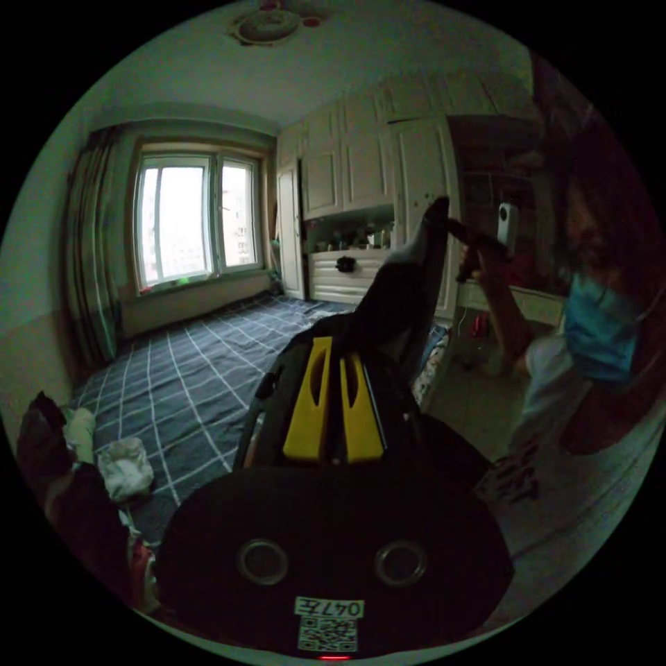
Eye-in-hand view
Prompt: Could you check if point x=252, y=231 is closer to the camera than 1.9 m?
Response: no

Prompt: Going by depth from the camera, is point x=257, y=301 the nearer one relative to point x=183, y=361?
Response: no

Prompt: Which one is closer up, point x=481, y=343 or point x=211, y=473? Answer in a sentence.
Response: That would be point x=211, y=473.

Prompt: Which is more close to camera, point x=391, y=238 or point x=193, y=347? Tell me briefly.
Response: Point x=193, y=347, I think.

